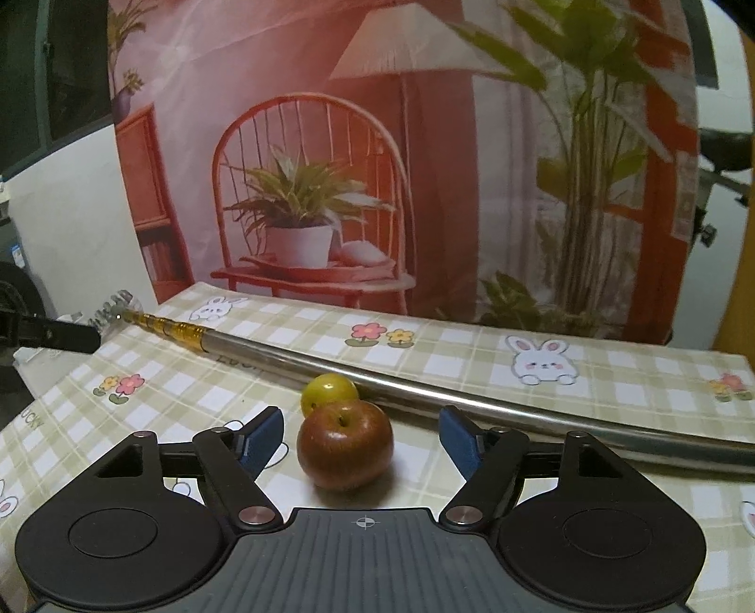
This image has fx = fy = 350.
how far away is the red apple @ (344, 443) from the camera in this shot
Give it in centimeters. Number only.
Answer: 21.0
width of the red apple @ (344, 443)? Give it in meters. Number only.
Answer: 0.063
